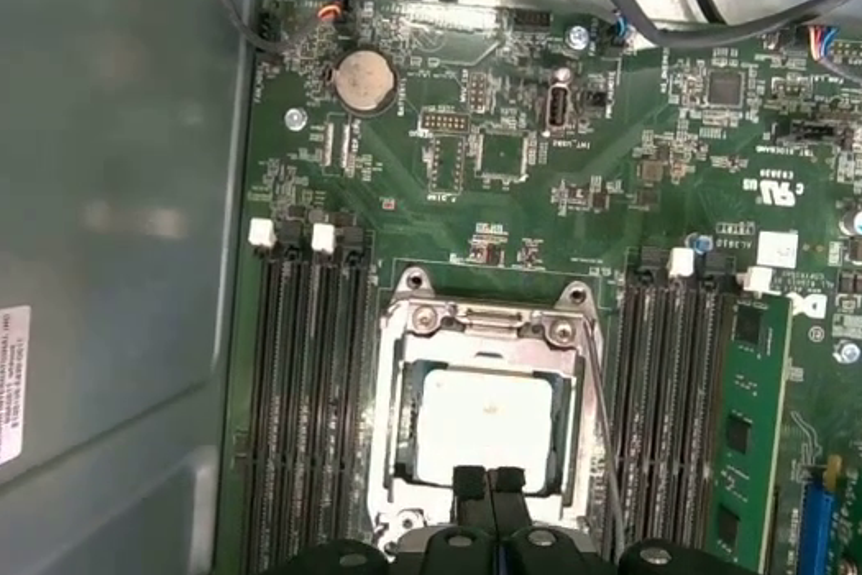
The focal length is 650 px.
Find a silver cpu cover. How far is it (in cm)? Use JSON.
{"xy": [483, 381], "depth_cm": 21.6}
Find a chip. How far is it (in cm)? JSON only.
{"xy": [724, 82], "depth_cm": 22.1}
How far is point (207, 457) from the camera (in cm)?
22.4
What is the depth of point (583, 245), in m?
0.22
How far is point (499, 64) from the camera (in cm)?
22.4
